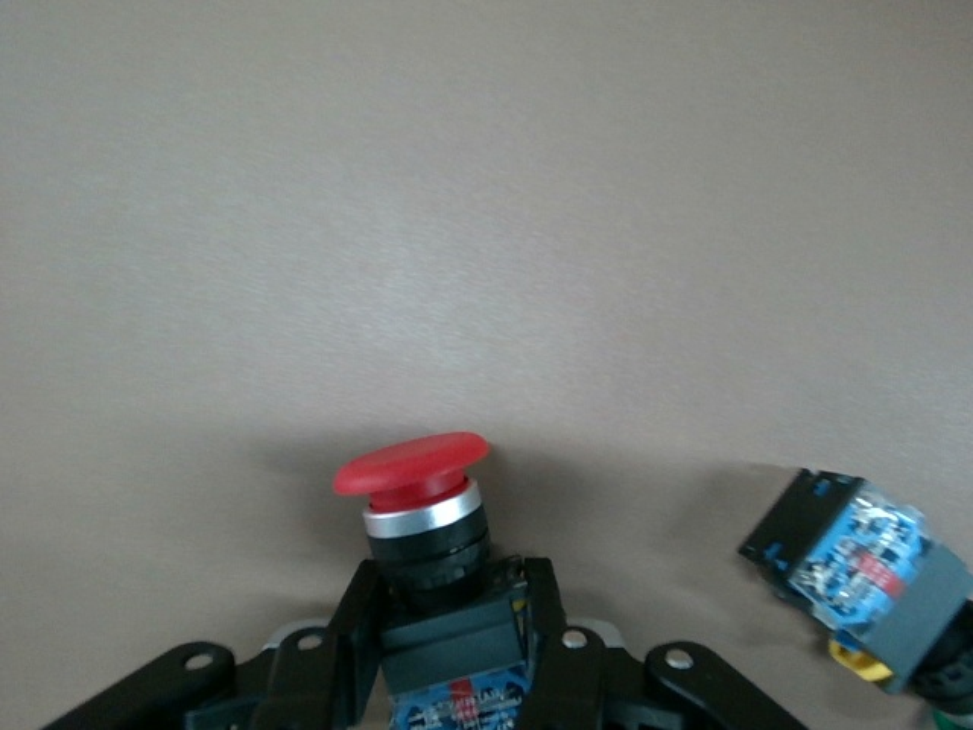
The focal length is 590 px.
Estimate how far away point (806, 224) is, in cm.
17.1
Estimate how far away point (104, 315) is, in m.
0.158
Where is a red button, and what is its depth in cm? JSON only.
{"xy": [411, 475], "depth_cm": 13.4}
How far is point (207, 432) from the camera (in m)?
0.158
